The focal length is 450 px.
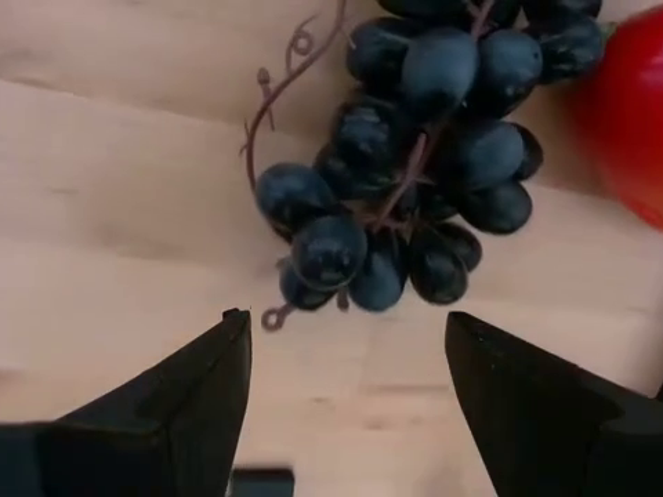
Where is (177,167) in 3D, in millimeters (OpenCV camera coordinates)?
(-46, -24, 133)

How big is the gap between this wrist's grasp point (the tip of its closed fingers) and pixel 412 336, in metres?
0.07

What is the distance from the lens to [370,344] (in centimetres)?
17.0

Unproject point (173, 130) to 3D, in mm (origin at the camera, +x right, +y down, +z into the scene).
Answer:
(-46, -35, 129)

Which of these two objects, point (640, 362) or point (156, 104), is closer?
point (156, 104)

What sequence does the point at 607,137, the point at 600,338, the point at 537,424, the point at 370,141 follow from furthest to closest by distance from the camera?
the point at 600,338
the point at 607,137
the point at 370,141
the point at 537,424

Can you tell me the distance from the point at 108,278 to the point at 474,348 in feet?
0.37

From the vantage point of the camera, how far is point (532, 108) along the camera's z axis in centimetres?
15.0

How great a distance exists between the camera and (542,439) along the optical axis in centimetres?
7.1

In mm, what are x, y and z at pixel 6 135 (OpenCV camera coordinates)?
(-91, -31, 120)

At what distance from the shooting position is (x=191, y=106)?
0.13 m

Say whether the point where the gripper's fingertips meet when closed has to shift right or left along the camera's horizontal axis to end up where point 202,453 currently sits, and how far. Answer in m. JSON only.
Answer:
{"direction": "left", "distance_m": 0.026}

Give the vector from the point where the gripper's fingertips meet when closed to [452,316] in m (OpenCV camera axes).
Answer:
(0.023, -0.003, -0.003)

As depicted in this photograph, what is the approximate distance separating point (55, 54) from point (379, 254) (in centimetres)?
10.2

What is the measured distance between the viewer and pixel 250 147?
0.444ft

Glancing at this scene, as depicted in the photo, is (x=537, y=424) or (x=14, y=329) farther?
(x=14, y=329)

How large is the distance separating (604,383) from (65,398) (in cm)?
16.1

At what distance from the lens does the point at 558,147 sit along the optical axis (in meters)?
0.16

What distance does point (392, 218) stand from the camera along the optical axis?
127mm

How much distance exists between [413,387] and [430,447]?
0.117 ft

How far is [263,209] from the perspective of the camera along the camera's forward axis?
115 mm

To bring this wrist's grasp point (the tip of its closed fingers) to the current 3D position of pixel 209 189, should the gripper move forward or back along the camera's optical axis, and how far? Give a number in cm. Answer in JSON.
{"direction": "forward", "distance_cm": 2.8}

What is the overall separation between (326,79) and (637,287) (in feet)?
0.51

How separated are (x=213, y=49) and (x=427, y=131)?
0.211 feet

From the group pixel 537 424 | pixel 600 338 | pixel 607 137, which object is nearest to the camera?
pixel 537 424

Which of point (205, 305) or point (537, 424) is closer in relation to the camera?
point (537, 424)

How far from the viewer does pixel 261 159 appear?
13.7 centimetres
